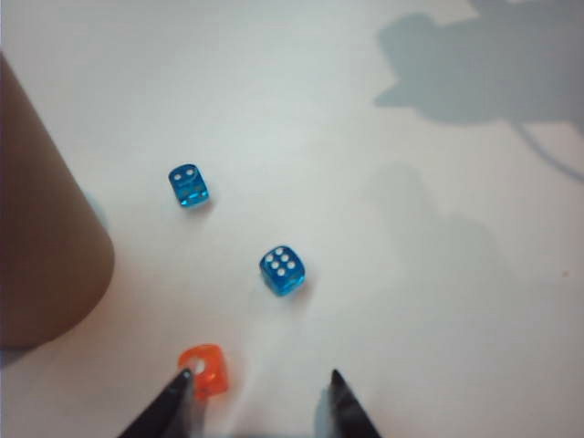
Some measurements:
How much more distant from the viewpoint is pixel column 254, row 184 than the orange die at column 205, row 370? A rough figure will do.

53 millimeters.

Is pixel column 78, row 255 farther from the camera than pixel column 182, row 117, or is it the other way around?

Pixel column 182, row 117.

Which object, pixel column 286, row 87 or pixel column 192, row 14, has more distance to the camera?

Pixel column 192, row 14.

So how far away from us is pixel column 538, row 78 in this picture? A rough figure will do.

191 millimeters.

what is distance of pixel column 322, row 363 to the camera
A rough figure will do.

126 millimeters.

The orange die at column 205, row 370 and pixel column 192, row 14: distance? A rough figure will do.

210 millimeters.

